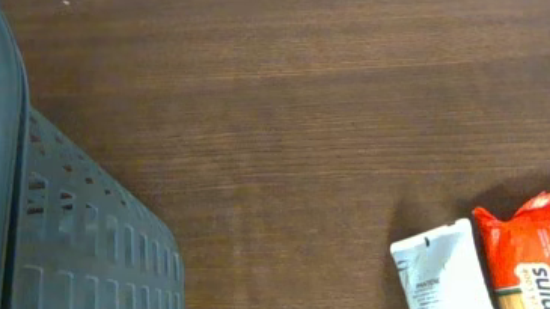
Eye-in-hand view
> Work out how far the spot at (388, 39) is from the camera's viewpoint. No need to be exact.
18 in
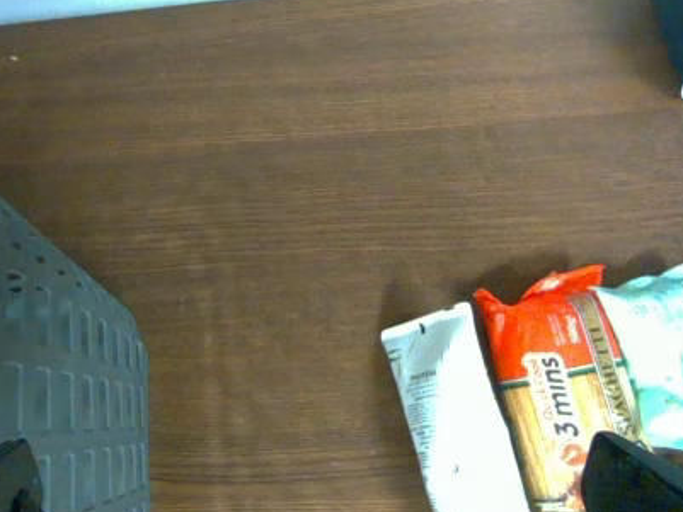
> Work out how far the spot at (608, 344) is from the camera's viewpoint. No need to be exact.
14 in
